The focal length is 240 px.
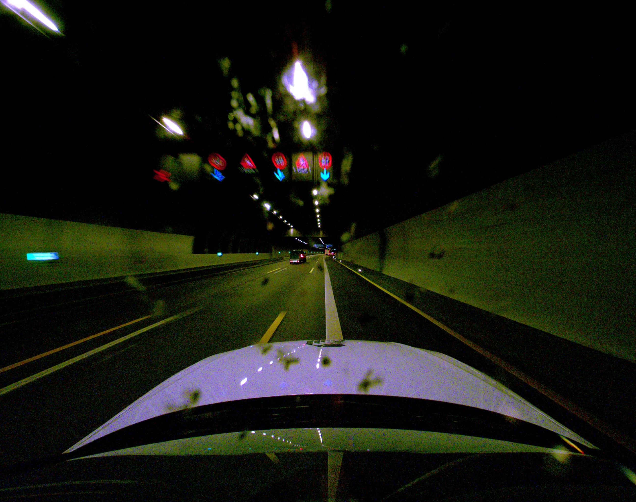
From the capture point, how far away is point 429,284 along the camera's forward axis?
9.14 meters

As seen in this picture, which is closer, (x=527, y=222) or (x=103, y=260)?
(x=527, y=222)

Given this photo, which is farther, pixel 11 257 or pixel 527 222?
pixel 11 257

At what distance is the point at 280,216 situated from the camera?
40.0 metres

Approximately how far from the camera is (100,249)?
13.5 m

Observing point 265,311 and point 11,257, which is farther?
point 11,257

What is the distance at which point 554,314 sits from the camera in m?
4.17

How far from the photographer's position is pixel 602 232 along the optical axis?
11.7 feet

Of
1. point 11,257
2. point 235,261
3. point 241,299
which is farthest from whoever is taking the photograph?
point 235,261

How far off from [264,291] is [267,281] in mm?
3424

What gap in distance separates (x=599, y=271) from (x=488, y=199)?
268cm

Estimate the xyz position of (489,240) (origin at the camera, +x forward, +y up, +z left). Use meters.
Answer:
(6.00, 0.22, -4.22)

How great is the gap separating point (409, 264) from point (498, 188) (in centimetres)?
664

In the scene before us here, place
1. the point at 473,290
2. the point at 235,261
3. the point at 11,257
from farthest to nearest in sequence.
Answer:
1. the point at 235,261
2. the point at 11,257
3. the point at 473,290

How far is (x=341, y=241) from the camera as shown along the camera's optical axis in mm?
47330

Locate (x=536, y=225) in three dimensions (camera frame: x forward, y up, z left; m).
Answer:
(4.67, 0.47, -4.19)

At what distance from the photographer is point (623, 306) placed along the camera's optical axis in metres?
3.29

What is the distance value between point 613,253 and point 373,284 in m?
8.41

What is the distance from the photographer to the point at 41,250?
1070cm

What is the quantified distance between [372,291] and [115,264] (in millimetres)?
15292

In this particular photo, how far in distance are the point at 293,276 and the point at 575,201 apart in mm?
13273

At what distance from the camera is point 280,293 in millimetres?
9150

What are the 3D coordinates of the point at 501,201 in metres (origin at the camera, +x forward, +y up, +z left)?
(5.41, 1.09, -4.07)
